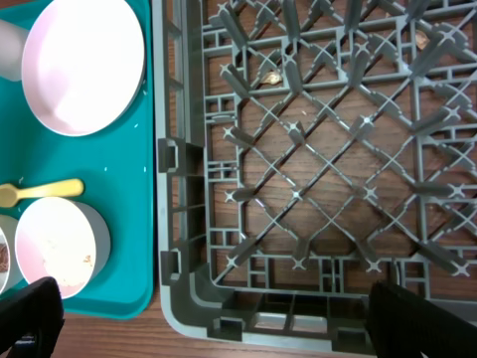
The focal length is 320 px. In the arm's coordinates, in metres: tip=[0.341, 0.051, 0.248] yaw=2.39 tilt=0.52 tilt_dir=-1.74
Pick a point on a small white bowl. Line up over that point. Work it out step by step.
Small white bowl: at (63, 237)
Where the gripper would land: (287, 212)
Gap right in the image ≈ -0.276 m
Gap up in the image ≈ -0.042 m
Image right, in the arm's axes = (cos(yaw), sin(yaw)) = (cos(2.39), sin(2.39)) = (-0.731, 0.683)
Image up, in the arm's axes = (-sin(yaw), cos(yaw)) = (-0.683, -0.731)
Move = gap right × image right + gap up × image up = -0.276 × (-0.731, 0.683) + (-0.042) × (-0.683, -0.731) = (0.230, -0.158) m
Goal = tip + move = (0.341, 0.051) + (0.230, -0.158) = (0.571, -0.107) m
Length of the move = √(0.230² + (-0.158)²) = 0.279 m
Lined up already (within 0.02 m)? 0.279 ≥ 0.02, so no
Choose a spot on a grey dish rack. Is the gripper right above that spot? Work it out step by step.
Grey dish rack: at (288, 303)
Where the gripper would land: (287, 212)
Gap right in the image ≈ 0.003 m
Gap up in the image ≈ -0.087 m
Image right, in the arm's axes = (cos(yaw), sin(yaw)) = (cos(2.39), sin(2.39)) = (-0.731, 0.683)
Image up, in the arm's axes = (-sin(yaw), cos(yaw)) = (-0.683, -0.731)
Move = gap right × image right + gap up × image up = 0.003 × (-0.731, 0.683) + (-0.087) × (-0.683, -0.731) = (0.057, 0.066) m
Goal = tip + move = (0.341, 0.051) + (0.057, 0.066) = (0.398, 0.117) m
Length of the move = √(0.057² + 0.066²) = 0.087 m
Lined up (within 0.02 m)? 0.087 ≥ 0.02, so no
